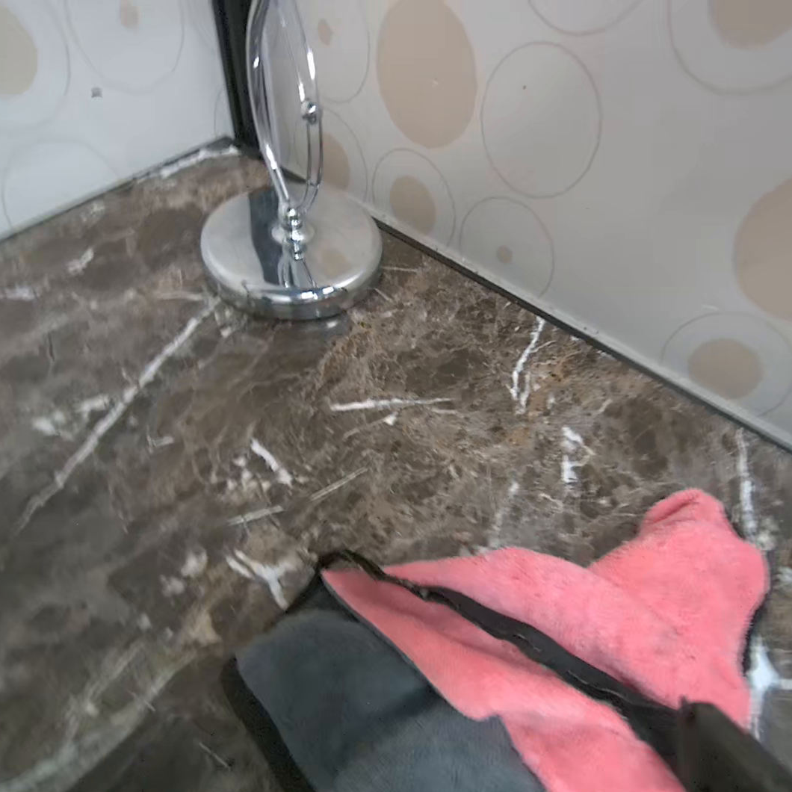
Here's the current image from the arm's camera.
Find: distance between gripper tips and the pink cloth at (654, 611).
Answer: About 0.185 m straight-line.
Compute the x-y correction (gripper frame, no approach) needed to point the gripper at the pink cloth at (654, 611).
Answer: It's 0.108 m to the right and 0.088 m down in the gripper's frame.
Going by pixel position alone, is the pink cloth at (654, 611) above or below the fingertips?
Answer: In the image, the pink cloth at (654, 611) is above the fingertips.
